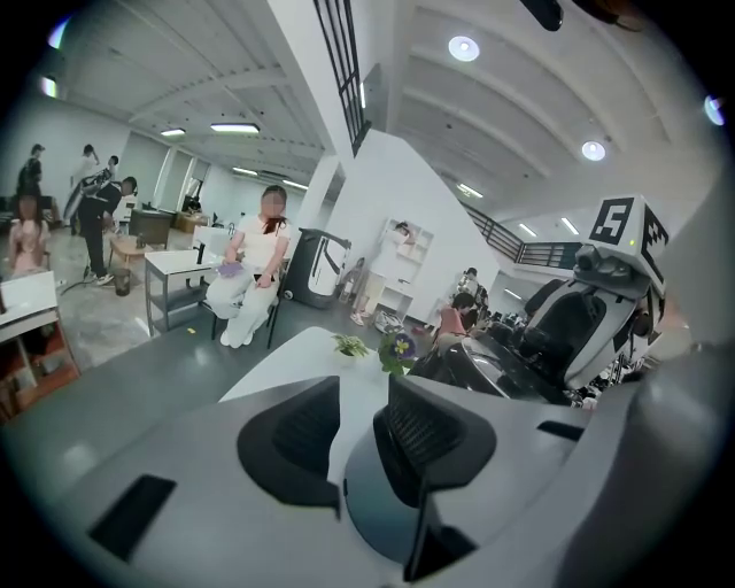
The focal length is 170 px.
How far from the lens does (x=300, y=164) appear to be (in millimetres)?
3935

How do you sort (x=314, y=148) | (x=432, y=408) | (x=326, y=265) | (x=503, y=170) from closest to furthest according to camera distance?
(x=432, y=408) < (x=326, y=265) < (x=314, y=148) < (x=503, y=170)

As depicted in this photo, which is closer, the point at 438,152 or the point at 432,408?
the point at 432,408

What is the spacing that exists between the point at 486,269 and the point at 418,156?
2895 mm

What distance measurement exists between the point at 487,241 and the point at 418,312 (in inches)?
141.21

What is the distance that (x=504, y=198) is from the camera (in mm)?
5479

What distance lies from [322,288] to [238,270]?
4.659ft

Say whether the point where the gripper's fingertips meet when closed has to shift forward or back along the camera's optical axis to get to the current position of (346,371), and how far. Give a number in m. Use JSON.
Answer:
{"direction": "forward", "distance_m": 0.301}

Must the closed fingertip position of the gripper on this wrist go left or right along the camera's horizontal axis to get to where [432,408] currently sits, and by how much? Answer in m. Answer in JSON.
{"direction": "right", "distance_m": 0.022}

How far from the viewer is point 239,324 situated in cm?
100.9

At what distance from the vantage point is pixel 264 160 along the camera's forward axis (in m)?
3.965

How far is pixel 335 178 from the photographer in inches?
142.58

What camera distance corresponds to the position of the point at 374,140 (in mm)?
3128

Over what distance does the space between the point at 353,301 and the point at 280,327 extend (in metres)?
1.802

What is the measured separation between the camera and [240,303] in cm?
100.1

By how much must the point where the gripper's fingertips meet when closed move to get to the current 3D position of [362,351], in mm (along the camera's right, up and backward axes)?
(-14, -105, -309)

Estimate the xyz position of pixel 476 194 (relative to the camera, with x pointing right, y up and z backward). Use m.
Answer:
(4.651, 3.941, -6.029)

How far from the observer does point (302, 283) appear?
7.629 feet

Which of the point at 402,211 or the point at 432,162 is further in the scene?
the point at 432,162

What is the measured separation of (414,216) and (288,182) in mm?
4410

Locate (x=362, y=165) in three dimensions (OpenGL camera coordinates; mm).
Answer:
(-53, 2621, -3258)

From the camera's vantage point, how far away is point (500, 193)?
545.0 centimetres

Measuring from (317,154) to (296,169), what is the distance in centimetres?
202.3

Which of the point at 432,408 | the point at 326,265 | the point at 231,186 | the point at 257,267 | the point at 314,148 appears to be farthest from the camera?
the point at 231,186

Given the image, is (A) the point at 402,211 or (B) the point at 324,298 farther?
(A) the point at 402,211

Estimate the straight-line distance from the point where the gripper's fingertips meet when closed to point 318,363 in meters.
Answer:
0.343

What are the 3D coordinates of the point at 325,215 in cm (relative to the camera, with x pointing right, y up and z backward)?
(-125.3, 234.5, -523.7)
